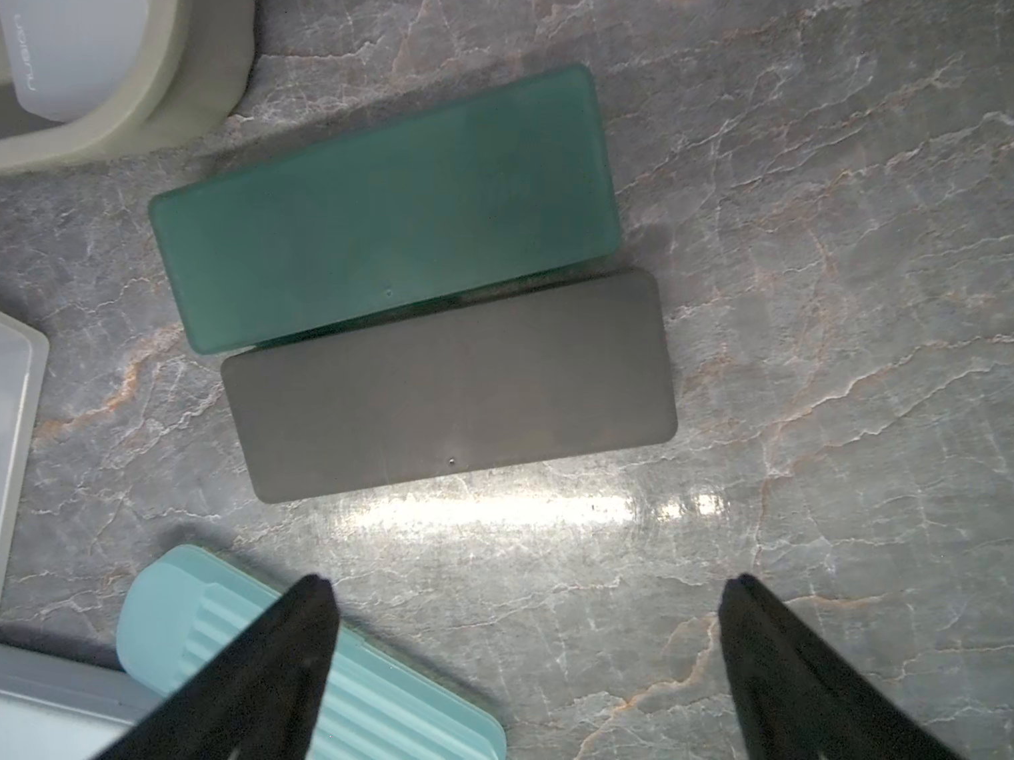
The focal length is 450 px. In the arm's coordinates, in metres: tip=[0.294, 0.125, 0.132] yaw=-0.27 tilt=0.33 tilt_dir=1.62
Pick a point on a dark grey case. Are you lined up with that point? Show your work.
Dark grey case: at (526, 378)
Going straight down, the gripper lands at: (547, 447)
Error right in the picture ≈ -0.008 m
Error up in the picture ≈ 0.027 m
Picture right, in the arm's axes = (cos(yaw), sin(yaw)) = (cos(-0.27), sin(-0.27)) = (0.964, -0.267)
Picture up, in the arm's axes = (-sin(yaw), cos(yaw)) = (0.267, 0.964)
Move = error right × picture right + error up × picture up = -0.008 × (0.964, -0.267) + 0.027 × (0.267, 0.964) = (-0.001, 0.028) m
Goal = tip + move = (0.294, 0.125) + (-0.001, 0.028) = (0.293, 0.153) m
Length of the move = √((-0.001)² + 0.028²) = 0.028 m
Lined up (within 0.02 m)? 0.028 ≥ 0.02, so no
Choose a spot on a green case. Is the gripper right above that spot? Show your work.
Green case: at (446, 203)
Going straight down, the gripper lands at: (547, 447)
Error right in the picture ≈ -0.040 m
Error up in the picture ≈ 0.092 m
Picture right, in the arm's axes = (cos(yaw), sin(yaw)) = (cos(-0.27), sin(-0.27)) = (0.964, -0.267)
Picture up, in the arm's axes = (-sin(yaw), cos(yaw)) = (0.267, 0.964)
Move = error right × picture right + error up × picture up = -0.040 × (0.964, -0.267) + 0.092 × (0.267, 0.964) = (-0.014, 0.099) m
Goal = tip + move = (0.294, 0.125) + (-0.014, 0.099) = (0.280, 0.224) m
Length of the move = √((-0.014)² + 0.099²) = 0.100 m
Lined up (within 0.02 m)? 0.100 ≥ 0.02, so no
